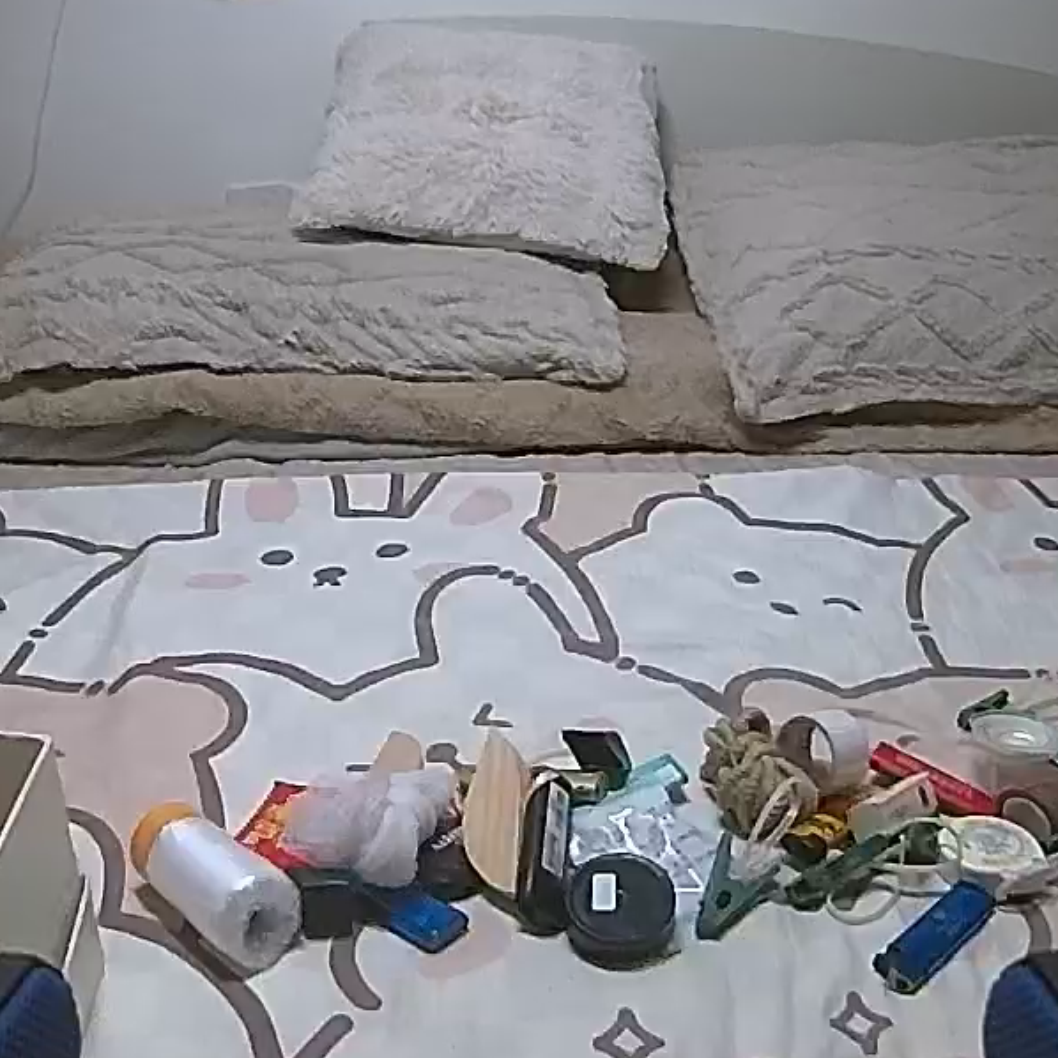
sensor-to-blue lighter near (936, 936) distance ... 0.439 m
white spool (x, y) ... (220, 883)
